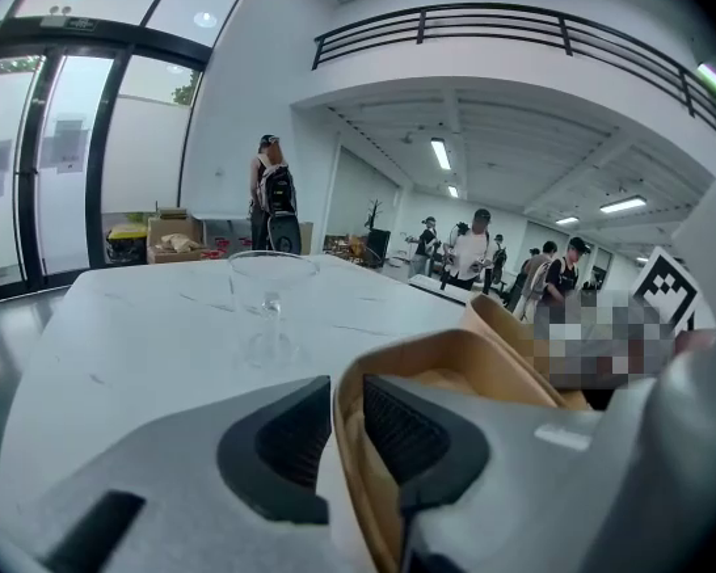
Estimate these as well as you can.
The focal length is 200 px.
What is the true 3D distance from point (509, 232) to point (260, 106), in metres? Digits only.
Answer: 5.714
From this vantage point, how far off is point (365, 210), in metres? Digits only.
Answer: 4.499
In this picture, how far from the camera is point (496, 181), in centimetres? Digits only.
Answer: 370.6
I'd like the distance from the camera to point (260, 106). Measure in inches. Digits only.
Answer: 70.8
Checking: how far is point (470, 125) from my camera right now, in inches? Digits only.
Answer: 84.2
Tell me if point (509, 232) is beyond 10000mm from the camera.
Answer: no
